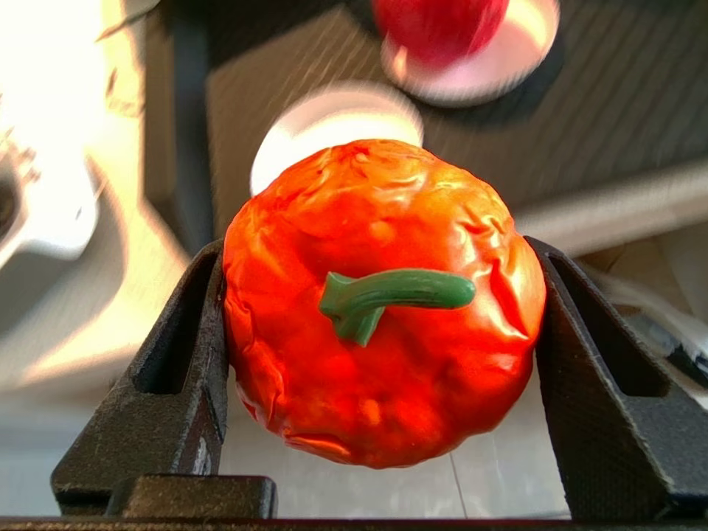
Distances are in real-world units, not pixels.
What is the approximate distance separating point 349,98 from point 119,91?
238mm

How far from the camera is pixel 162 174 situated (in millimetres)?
313

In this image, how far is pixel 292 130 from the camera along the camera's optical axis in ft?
1.067

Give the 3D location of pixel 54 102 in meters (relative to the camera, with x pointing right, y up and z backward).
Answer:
(-0.282, 0.153, -0.436)

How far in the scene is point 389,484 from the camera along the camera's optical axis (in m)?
1.009

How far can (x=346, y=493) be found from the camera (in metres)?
1.021

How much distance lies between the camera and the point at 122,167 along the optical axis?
0.380 m

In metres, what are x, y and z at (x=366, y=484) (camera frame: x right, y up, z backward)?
(0.027, -0.470, -1.020)

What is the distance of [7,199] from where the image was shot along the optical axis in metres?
0.305

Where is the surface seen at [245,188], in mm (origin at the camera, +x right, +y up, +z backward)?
(-76, 54, -331)

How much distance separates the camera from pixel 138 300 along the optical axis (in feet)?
1.056

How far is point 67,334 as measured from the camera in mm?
324

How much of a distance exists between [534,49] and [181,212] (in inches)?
9.46

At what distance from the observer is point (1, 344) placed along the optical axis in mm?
335

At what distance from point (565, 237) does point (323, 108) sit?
0.174 m
